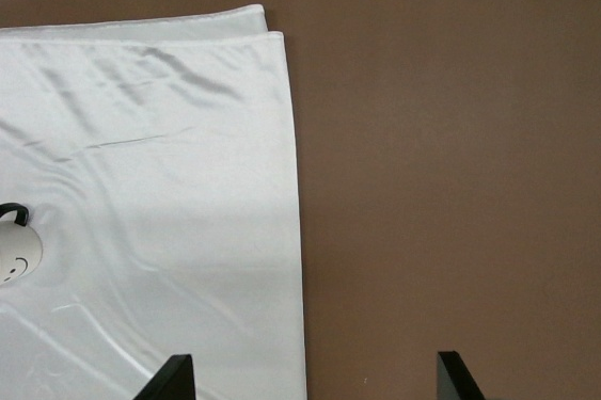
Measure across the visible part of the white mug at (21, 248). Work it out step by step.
Real size ~ 10.6 cm
Opposite edges: (21, 205), (21, 276)
Size in the image = 276 - 205 = 71 px
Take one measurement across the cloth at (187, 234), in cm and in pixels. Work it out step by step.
Real size ~ 39.6 cm
Opposite edges: (40, 234), (299, 234)
Size in the image = 299 - 40 = 259 px
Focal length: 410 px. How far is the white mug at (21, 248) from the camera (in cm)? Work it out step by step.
Depth = focal length * real size / size in the image = 410 * 10.6 / 71 = 61.2 cm
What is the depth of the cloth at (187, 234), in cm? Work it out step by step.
Depth = focal length * real size / size in the image = 410 * 39.6 / 259 = 62.7 cm
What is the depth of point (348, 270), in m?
0.625
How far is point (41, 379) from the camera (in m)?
0.650
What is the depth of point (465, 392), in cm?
11.9
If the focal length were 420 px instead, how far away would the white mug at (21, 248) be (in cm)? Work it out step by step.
Depth = focal length * real size / size in the image = 420 * 10.6 / 71 = 62.7 cm
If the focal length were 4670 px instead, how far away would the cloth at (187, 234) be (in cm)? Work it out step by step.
Depth = focal length * real size / size in the image = 4670 * 39.6 / 259 = 714.0 cm
